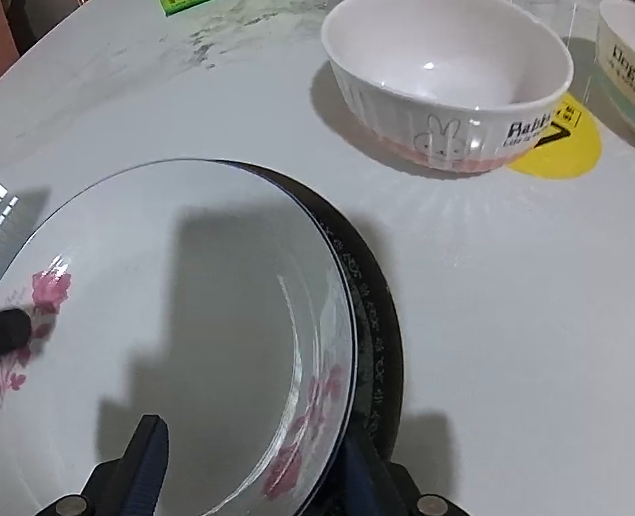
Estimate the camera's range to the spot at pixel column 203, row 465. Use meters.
Roughly 0.138 meters.
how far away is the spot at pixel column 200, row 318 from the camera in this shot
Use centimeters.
Around 16.7 centimeters.
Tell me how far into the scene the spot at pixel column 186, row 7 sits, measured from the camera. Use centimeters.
About 35.6 centimeters from the camera.
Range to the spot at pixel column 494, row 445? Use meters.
It's about 0.136 meters away.
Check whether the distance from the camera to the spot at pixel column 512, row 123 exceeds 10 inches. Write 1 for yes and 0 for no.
0
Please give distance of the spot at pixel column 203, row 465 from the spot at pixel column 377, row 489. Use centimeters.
Roughly 8.6 centimeters.
